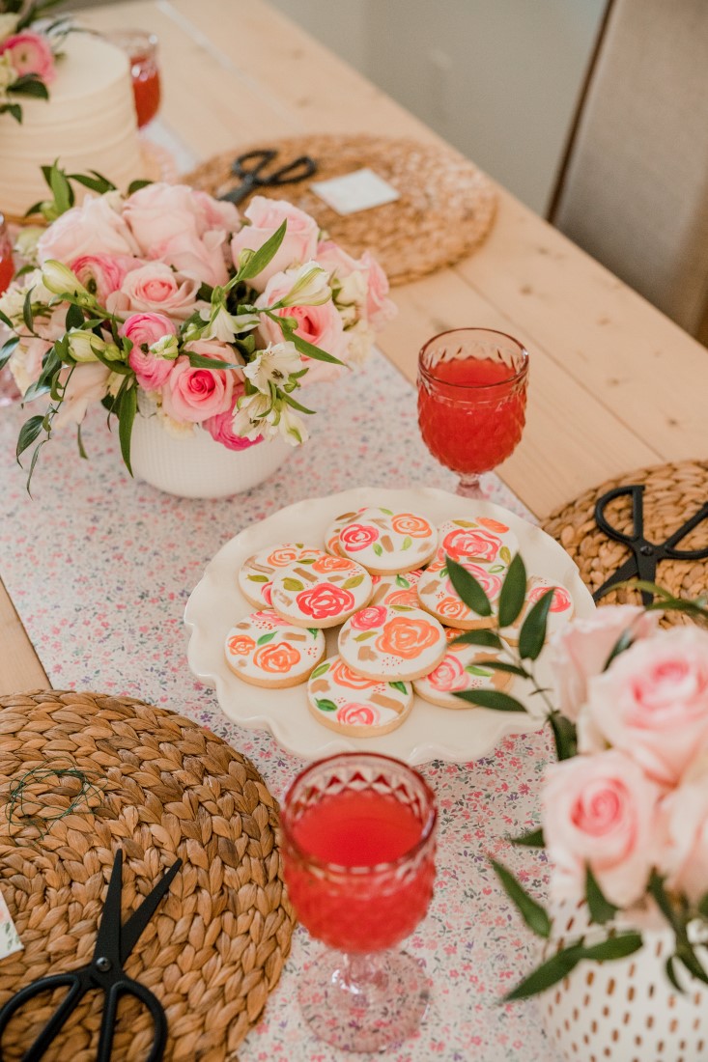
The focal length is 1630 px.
[request] Longest visible extent of the round rattan placemat located at (388,227)? Give it in feet. Roughly is fine.
[reply] It comes to about 1 ft.
